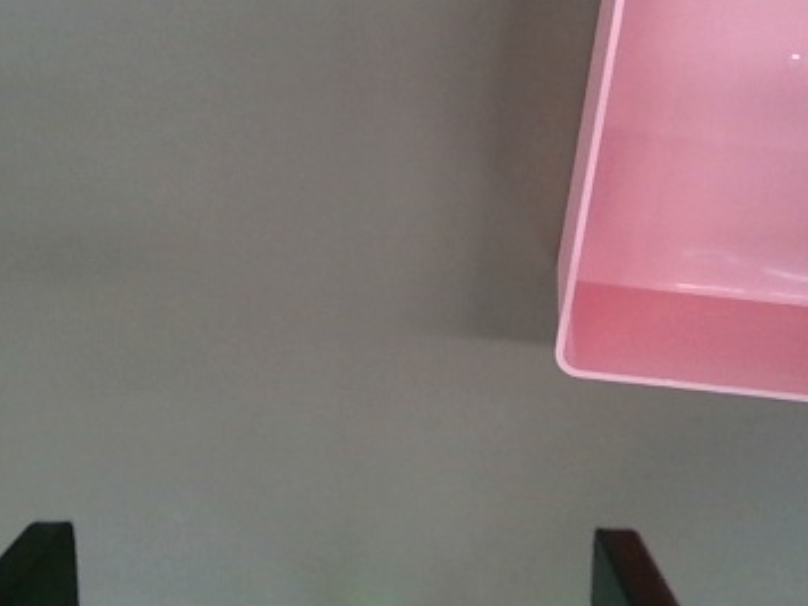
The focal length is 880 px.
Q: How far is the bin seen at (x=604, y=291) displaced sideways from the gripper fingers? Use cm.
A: 14.2 to the right
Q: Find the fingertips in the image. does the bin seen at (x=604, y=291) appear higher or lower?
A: higher
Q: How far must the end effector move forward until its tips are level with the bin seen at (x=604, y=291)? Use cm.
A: 38.4
